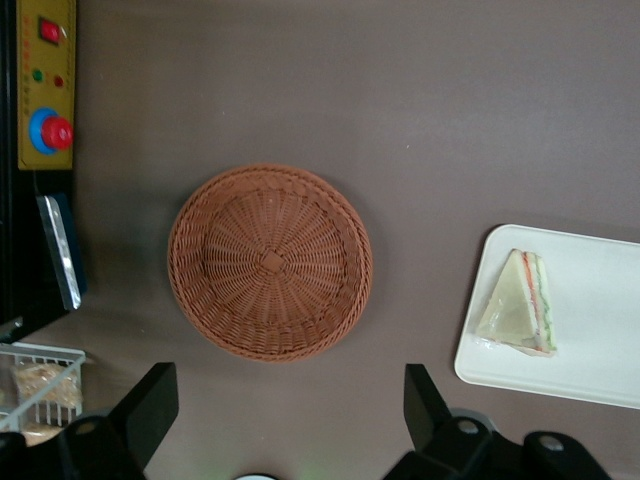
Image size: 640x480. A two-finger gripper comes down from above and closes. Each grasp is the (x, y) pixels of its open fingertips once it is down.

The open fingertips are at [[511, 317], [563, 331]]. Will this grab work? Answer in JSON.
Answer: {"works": true}

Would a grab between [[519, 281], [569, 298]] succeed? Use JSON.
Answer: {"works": false, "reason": "slips"}

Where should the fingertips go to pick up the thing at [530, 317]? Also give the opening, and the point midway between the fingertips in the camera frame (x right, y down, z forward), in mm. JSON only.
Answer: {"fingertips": [[513, 307], [563, 325]], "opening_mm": 80, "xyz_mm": [320, 105, 571]}

